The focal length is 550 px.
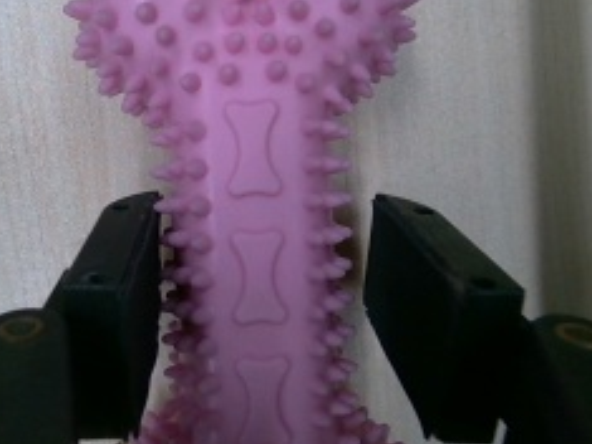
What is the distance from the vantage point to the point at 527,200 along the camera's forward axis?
12.4cm

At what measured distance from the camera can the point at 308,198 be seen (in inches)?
2.95

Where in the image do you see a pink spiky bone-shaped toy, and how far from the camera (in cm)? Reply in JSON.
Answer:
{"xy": [250, 54], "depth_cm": 7.2}

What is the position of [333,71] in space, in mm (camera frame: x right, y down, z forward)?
(5, -20, 75)

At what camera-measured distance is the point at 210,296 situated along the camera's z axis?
0.075m

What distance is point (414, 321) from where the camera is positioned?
0.083 m

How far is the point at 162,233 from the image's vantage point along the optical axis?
0.276 ft

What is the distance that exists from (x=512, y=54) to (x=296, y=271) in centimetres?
7.6

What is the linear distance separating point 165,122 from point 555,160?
87mm

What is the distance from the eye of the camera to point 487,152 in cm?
12.2

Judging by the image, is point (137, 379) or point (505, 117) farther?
point (505, 117)

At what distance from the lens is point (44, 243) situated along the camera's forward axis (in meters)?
0.110

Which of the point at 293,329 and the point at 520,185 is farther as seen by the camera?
the point at 520,185

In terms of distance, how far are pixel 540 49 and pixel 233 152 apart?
0.081m

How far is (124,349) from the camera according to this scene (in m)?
0.068

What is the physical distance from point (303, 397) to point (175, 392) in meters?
0.019

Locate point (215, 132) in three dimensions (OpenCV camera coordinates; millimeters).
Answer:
(-11, -12, 73)
